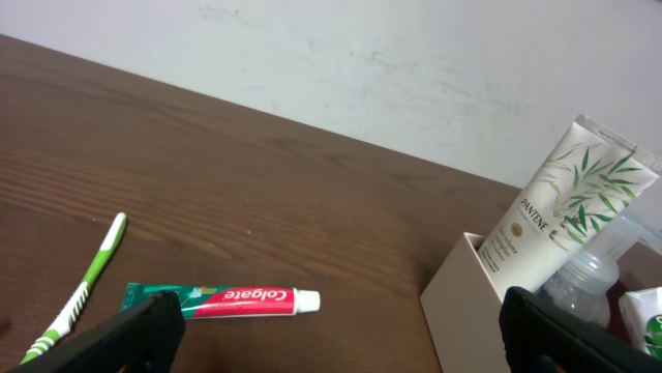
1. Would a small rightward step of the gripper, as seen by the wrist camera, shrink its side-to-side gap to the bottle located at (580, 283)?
yes
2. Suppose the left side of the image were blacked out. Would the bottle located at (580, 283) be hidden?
no
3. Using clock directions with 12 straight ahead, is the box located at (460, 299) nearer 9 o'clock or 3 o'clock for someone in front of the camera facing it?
9 o'clock
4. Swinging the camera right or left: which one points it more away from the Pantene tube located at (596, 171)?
left
